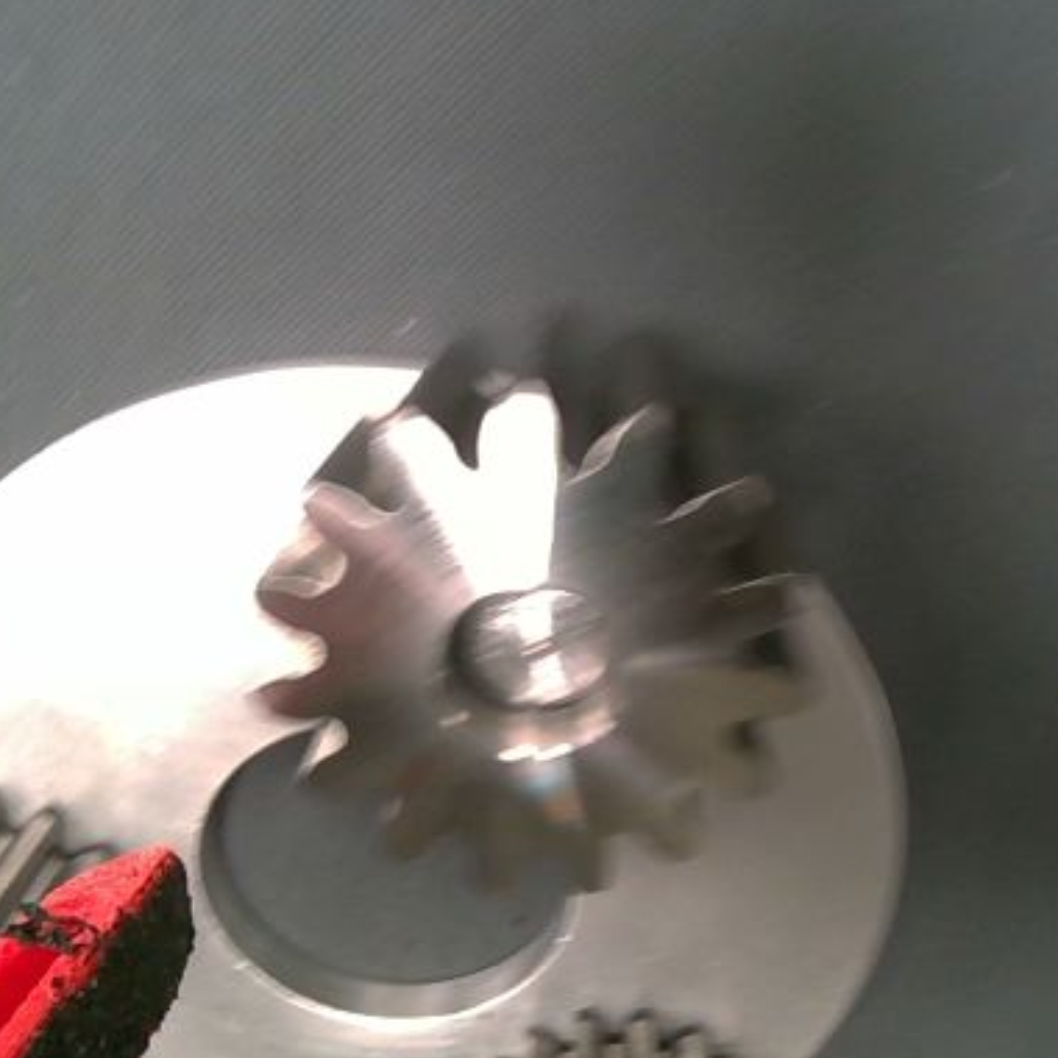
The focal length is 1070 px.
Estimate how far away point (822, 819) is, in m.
0.143
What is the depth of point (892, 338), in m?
0.121
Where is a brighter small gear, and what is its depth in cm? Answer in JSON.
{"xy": [541, 680], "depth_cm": 10.5}
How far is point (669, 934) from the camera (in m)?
0.150
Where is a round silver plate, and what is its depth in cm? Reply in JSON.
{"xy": [76, 644], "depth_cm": 12.4}
